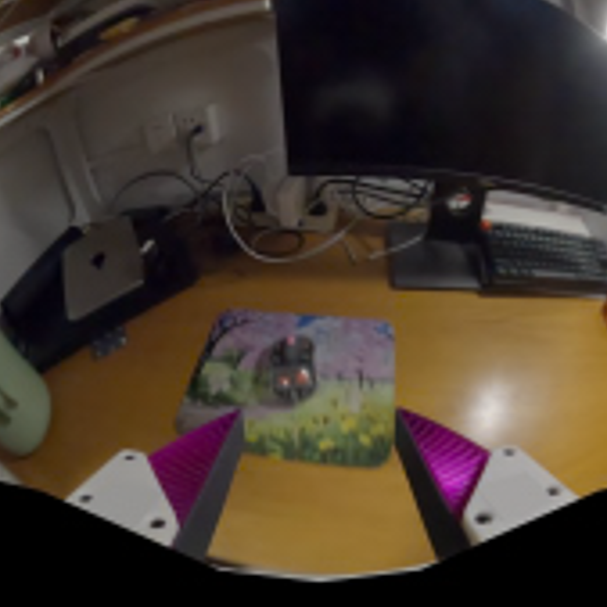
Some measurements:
nearest pick (the spot at pixel (235,486), the spot at pixel (184,422)): the spot at pixel (235,486)
the spot at pixel (256,145)/the spot at pixel (497,105) farther from lens: the spot at pixel (256,145)
the spot at pixel (483,95) camera range: 28 centimeters
camera-to-spot at pixel (206,386) distance: 39 centimeters
the spot at pixel (497,105) ↔ the spot at pixel (235,486) distance: 56 centimeters
depth of the spot at pixel (540,159): 31 centimeters
